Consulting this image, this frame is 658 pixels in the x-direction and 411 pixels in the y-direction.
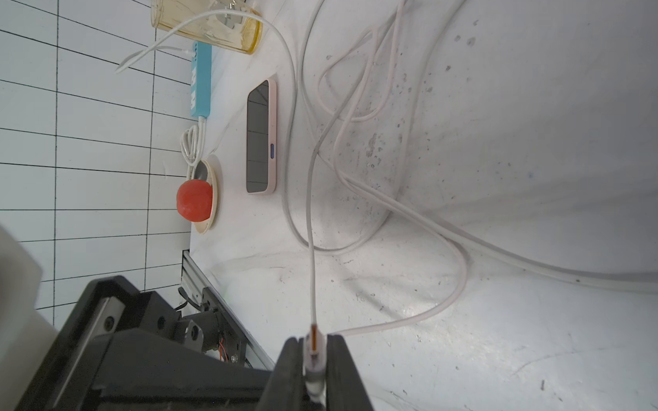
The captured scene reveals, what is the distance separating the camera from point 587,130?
140 mm

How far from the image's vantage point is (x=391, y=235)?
0.224 meters

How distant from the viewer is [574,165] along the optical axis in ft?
0.471

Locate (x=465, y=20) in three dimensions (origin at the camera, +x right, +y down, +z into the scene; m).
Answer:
(0.092, -0.118, 0.183)

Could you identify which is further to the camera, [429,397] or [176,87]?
[176,87]

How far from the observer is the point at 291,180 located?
335mm

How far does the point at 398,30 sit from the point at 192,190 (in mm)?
442

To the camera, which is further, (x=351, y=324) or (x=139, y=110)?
(x=139, y=110)

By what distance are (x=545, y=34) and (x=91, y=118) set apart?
767 mm

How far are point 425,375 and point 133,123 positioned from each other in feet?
2.427

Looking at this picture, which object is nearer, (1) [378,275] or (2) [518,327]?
(2) [518,327]

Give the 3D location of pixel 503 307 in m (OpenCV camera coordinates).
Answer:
(0.104, 0.057, 0.166)

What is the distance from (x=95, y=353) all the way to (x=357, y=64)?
0.265 metres

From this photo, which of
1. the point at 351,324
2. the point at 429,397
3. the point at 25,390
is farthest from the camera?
the point at 351,324

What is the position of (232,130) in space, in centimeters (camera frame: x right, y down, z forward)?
(-18.3, -13.2, 48.2)

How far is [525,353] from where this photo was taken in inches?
6.25

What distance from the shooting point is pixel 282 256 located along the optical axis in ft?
1.140

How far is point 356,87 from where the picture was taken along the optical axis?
25.4 centimetres

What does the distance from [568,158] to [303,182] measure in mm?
232

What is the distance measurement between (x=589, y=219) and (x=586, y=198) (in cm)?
1.0

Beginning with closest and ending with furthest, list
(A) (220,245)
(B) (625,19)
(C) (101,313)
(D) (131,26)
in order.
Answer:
1. (C) (101,313)
2. (B) (625,19)
3. (A) (220,245)
4. (D) (131,26)

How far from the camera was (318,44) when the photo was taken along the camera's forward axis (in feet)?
0.982

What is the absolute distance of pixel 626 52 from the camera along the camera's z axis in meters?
0.131
